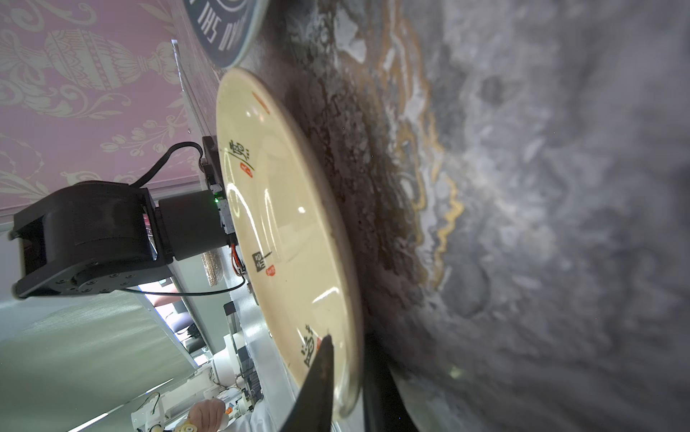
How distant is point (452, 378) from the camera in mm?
64

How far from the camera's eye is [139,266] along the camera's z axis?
0.682ft

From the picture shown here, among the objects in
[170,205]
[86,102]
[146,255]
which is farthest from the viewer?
[86,102]

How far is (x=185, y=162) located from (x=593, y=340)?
67.0 cm

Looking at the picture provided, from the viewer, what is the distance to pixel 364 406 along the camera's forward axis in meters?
0.062

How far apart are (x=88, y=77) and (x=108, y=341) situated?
3.653 ft

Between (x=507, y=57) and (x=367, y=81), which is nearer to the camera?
(x=507, y=57)

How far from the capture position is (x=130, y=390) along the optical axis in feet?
4.519

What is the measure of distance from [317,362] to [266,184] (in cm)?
9.1

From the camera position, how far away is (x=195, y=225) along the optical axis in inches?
9.50

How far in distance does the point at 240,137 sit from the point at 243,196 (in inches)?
1.73

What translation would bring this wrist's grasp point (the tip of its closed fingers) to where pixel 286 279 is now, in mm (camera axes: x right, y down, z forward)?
(-35, -12, 50)

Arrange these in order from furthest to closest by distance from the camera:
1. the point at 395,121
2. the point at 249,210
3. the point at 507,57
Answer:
the point at 249,210 > the point at 395,121 > the point at 507,57

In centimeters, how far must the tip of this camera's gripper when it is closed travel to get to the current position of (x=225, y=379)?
91.2

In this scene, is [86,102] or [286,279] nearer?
[286,279]

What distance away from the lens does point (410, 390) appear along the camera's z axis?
8.2cm

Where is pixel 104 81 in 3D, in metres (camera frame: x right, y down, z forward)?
(-0.385, -0.191, 0.384)

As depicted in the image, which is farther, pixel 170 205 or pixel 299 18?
pixel 170 205

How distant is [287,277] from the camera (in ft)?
0.466

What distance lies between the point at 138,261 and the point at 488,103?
268 millimetres

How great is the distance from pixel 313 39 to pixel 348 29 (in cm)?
1.9

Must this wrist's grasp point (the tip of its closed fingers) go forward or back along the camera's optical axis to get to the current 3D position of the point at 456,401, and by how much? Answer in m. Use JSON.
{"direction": "back", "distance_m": 0.029}

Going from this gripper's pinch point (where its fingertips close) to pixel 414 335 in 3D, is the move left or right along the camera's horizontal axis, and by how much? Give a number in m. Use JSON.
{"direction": "right", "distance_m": 0.021}

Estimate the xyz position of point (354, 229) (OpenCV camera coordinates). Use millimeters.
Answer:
(3, 6, 85)

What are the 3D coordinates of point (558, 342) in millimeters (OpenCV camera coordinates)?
(36, 21, 41)

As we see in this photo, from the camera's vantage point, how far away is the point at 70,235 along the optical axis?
18.3cm

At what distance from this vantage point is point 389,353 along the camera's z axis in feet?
0.283
